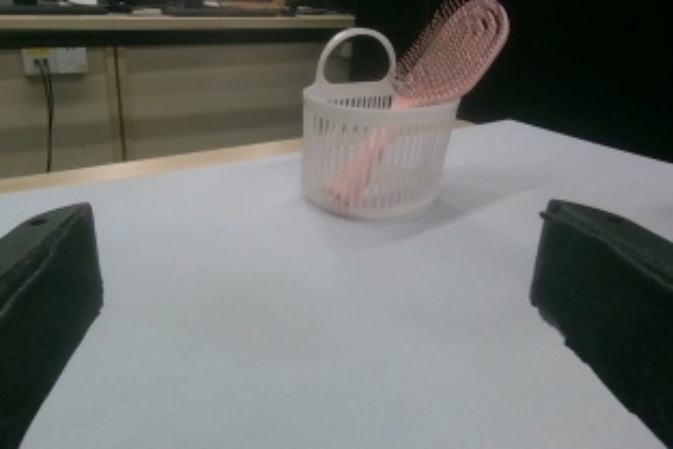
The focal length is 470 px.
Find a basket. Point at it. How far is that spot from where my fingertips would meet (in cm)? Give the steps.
Where the fingertips would meet: at (309, 222), depth: about 11.4 cm
Basket: at (375, 145), depth: about 34.7 cm
Forward = object depth - fingertip depth = 34.7 - 11.4 = 23.3 cm
Right of the fingertips: about 6.8 cm
Down from the fingertips: about -4.2 cm
Straight-line distance = sqrt(forward^2 + right^2 + down^2) = sqrt(23.3^2 + 6.8^2 + (-4.2)^2) = 24.6 cm
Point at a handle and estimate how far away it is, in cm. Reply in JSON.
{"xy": [353, 33], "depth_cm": 39.7}
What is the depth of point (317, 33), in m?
1.67
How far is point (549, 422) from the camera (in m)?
0.21
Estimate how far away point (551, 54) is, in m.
1.08
